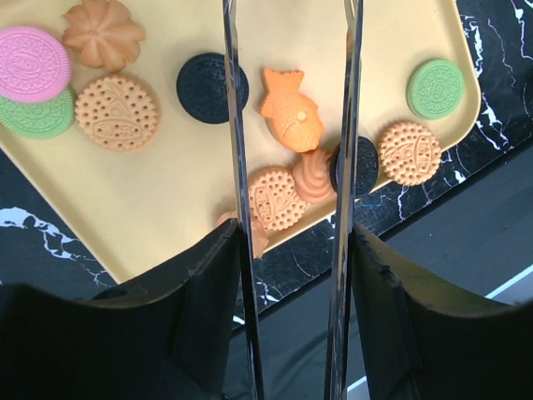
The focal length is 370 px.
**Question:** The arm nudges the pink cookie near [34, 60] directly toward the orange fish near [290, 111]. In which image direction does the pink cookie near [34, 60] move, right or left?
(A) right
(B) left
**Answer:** A

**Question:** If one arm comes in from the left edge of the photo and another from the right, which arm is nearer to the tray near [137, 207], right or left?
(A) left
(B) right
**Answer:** A

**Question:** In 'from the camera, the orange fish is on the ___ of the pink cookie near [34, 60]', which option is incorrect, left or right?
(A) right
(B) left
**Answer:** B

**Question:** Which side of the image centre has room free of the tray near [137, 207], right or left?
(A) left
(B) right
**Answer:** B

